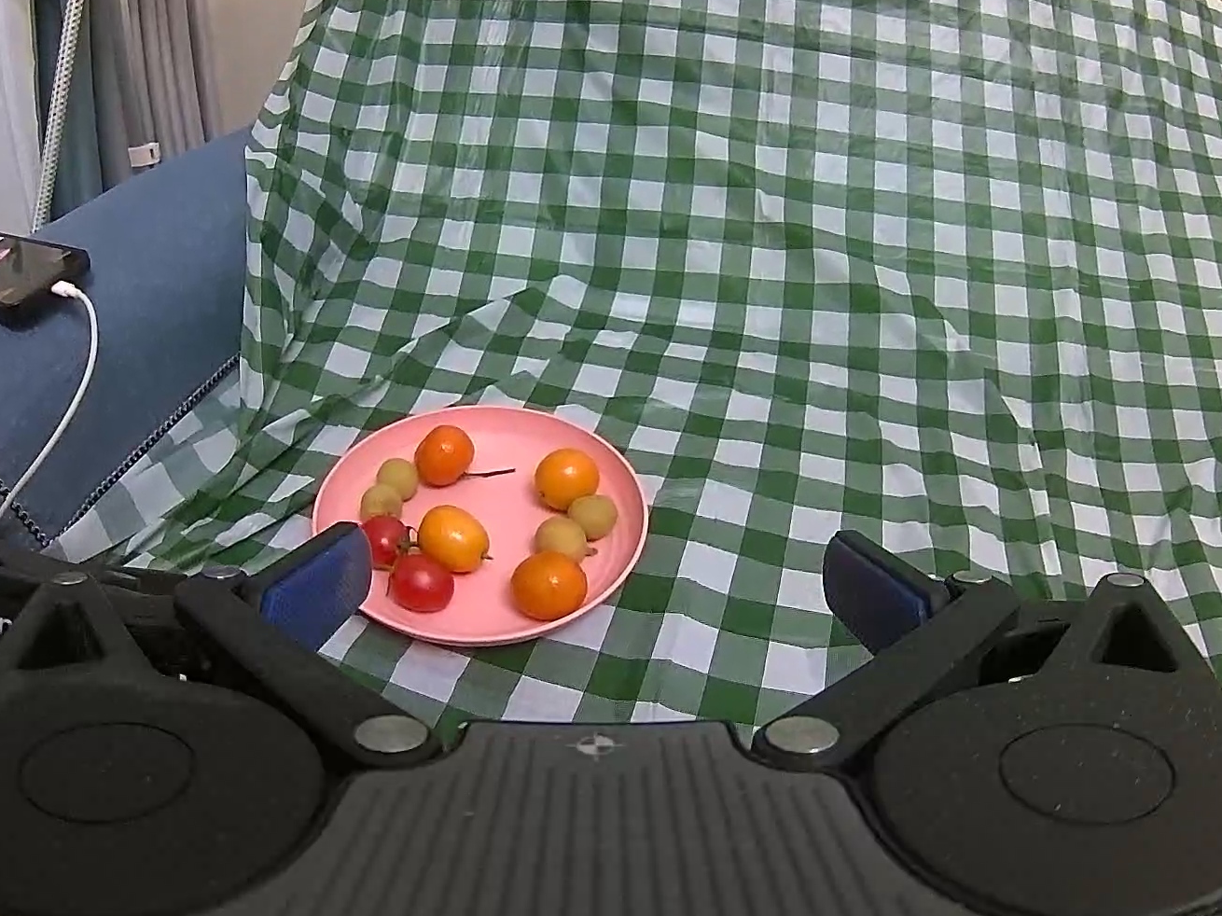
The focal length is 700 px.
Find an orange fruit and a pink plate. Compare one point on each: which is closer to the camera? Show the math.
Orange fruit: pixel (550, 588), depth ≈ 35.1 cm
Pink plate: pixel (509, 436), depth ≈ 48.2 cm
Comparison: 35.1 < 48.2
Closer to the camera: orange fruit
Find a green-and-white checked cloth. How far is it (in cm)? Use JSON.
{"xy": [944, 233], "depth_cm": 61.1}
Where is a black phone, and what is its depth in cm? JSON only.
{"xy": [6, 276], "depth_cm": 32.7}
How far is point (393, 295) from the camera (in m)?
0.631
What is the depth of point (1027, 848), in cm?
3.6
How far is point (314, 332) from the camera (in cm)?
57.5
